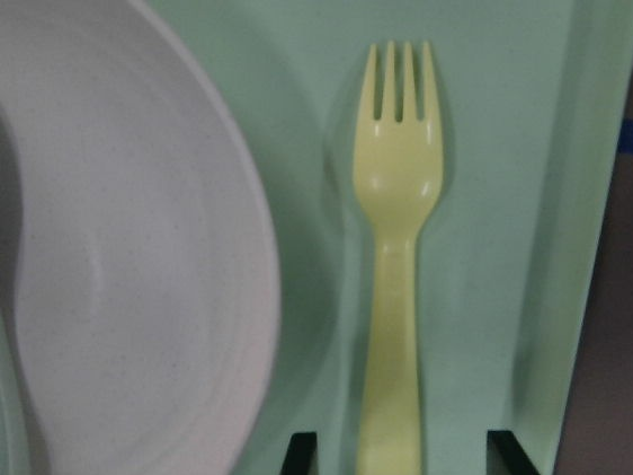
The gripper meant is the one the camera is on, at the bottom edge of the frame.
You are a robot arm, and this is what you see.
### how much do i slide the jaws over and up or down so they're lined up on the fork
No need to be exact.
0 in left, 4 in up

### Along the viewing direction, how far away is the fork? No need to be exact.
6 in

